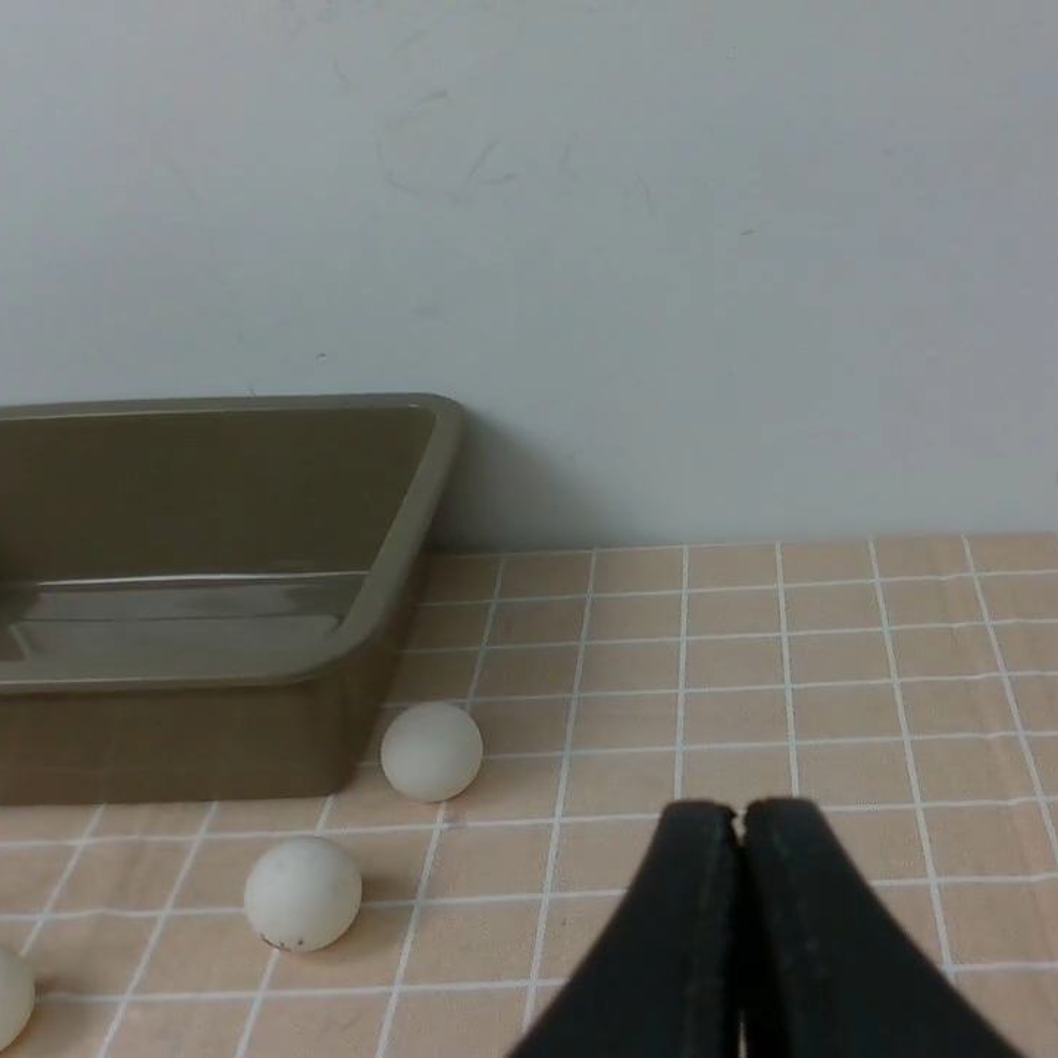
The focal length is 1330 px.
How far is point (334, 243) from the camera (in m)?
0.624
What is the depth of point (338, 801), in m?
0.548
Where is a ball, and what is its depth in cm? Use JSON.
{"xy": [435, 744], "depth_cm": 52.5}
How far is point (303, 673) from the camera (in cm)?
47.6
